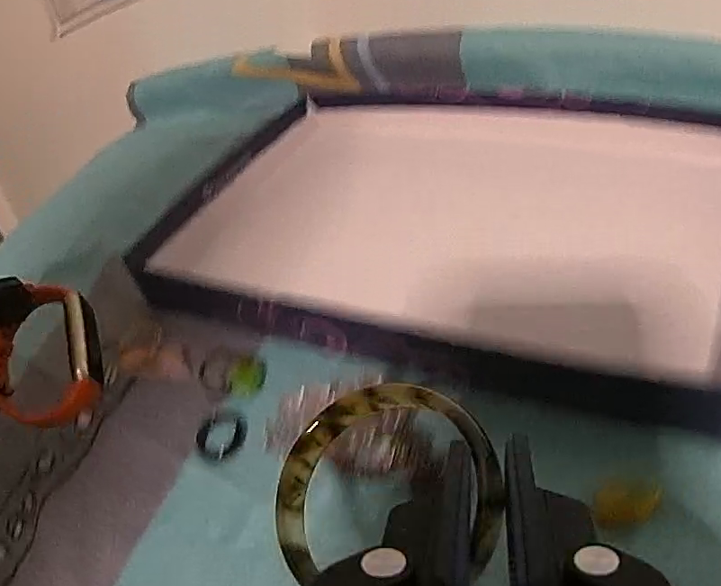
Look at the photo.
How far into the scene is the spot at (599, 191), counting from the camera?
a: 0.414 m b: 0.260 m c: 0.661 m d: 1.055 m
b
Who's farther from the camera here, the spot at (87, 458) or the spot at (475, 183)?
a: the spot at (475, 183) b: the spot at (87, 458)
a
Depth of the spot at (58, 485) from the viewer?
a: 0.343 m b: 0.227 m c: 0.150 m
b
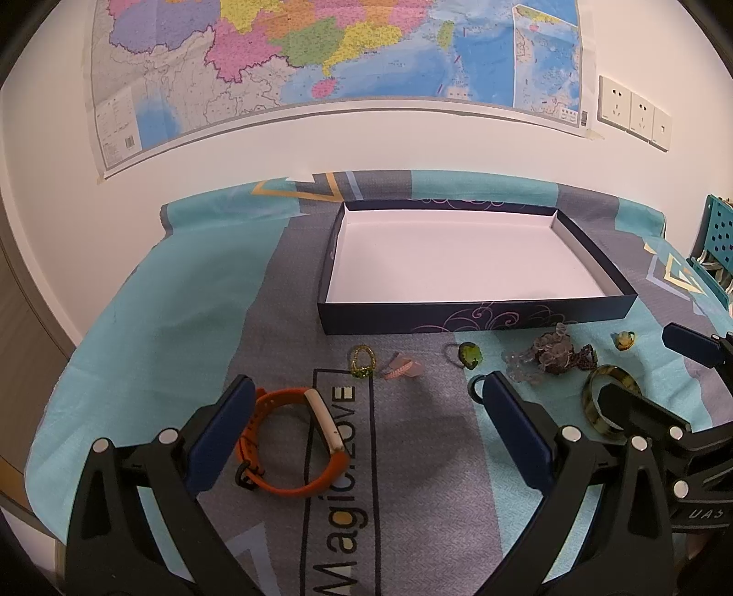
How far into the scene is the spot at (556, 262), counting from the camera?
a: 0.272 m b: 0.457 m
a
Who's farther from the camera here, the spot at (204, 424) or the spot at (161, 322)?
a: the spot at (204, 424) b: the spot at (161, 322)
b
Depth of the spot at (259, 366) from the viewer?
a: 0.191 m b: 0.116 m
a
